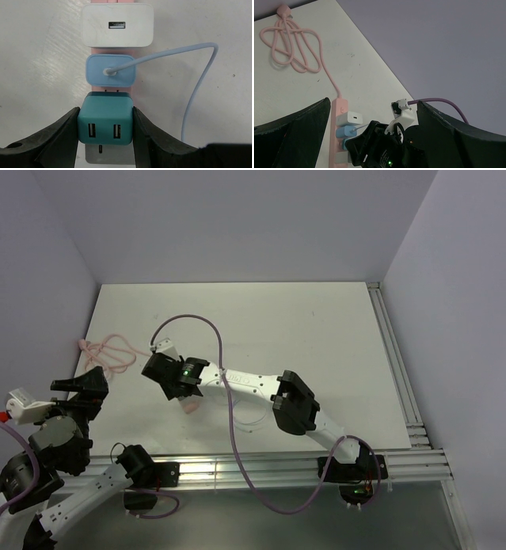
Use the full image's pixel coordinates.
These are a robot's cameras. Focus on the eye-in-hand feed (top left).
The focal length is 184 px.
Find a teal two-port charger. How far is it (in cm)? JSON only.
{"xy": [105, 125], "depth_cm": 12.6}
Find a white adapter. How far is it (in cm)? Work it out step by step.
Position in the image: (118, 24)
Opposite edges: (82, 25), (152, 25)
Span in the image = 152 − 82 = 70 px
Actual span ≈ 5.2 cm
Depth = focal length × actual span / span in the image = 184 × 5.2 / 70 = 13.7 cm
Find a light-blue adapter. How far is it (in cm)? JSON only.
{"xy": [111, 71], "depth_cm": 15.1}
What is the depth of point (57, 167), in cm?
8.8
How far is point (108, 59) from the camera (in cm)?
15.1
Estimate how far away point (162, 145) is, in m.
0.07
